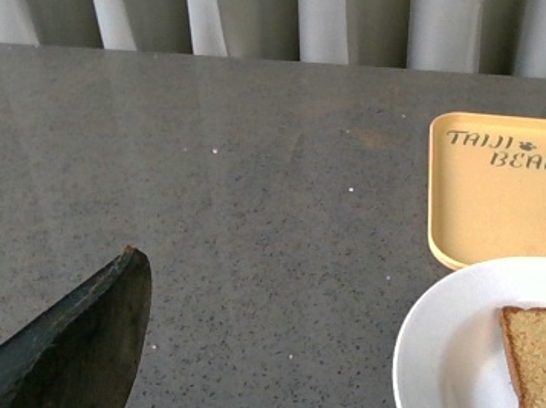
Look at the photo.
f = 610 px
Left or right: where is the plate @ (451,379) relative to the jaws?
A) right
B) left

A) right

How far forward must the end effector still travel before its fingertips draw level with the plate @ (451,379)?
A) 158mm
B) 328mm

A) 158mm

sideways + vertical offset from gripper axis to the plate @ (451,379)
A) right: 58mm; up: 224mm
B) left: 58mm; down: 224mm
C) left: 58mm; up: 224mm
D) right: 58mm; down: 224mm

D) right: 58mm; down: 224mm

